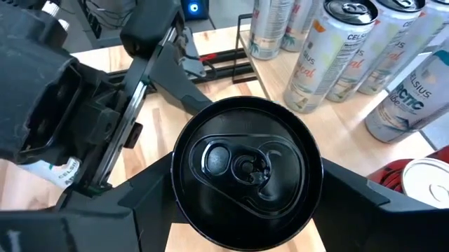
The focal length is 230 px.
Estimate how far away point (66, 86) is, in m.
0.112
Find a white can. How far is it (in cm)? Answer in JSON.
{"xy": [431, 23], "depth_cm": 25.5}
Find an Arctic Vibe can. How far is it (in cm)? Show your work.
Location: (415, 104)
Opposite edges: (403, 80), (436, 118)
Size in pixels = √((436 − 403)² + (118 − 80)²) = 50 px
Actual size ≈ 5.6 cm
Depth = focal length × actual size / size in pixels = 230 × 5.6 / 50 = 25.8 cm
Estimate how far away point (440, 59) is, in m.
0.222
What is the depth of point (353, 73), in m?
0.303
